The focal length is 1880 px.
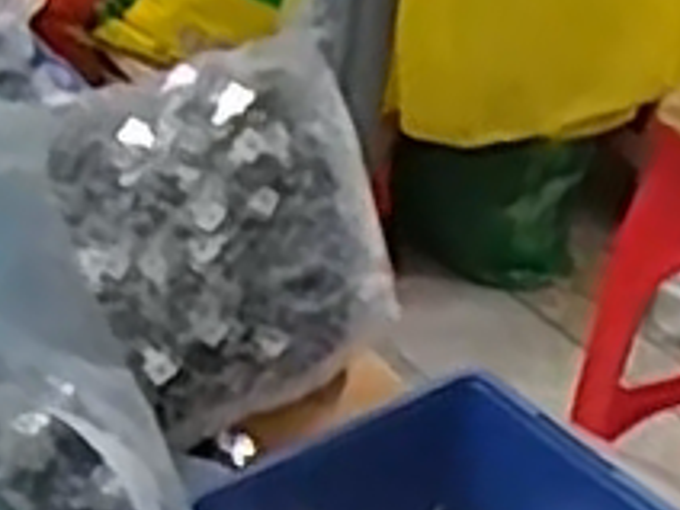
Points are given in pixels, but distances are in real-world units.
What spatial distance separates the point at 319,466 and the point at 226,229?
0.309 ft

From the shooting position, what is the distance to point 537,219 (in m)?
2.339

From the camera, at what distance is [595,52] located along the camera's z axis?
2.148 metres

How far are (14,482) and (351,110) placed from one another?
213 millimetres

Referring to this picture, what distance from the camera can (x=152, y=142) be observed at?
70.9 cm

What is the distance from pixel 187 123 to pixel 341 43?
70 millimetres

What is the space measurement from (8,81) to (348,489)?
0.344 metres

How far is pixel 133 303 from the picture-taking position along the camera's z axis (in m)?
0.693

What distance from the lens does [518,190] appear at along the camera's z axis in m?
2.308

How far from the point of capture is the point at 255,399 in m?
0.708

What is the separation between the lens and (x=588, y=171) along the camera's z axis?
92.04 inches

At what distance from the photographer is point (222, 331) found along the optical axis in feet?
2.284

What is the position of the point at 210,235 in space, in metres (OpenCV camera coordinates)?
(-0.048, -0.007, 0.693)

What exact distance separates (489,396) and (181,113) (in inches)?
6.17

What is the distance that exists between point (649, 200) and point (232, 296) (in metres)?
1.057

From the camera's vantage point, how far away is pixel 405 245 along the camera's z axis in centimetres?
230.7

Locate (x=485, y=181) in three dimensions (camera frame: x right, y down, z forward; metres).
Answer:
(0.171, -0.087, 2.270)

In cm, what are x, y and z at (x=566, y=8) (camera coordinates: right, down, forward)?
(24.4, -26.8, 210.8)
